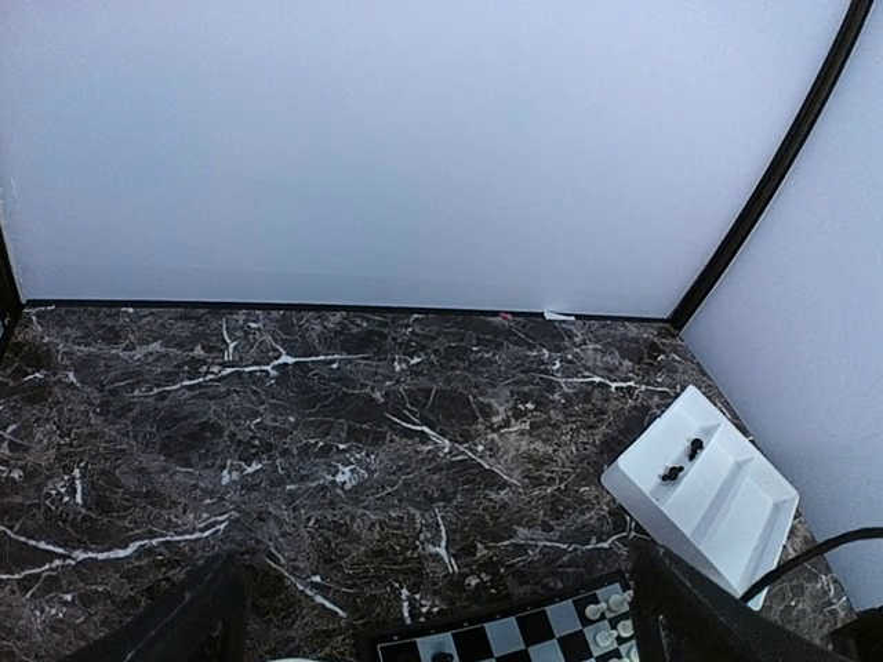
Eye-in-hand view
How far must the fingertips go to be at the square black-framed chessboard near [549, 628]? No need to be exact.
Close to 14 inches.

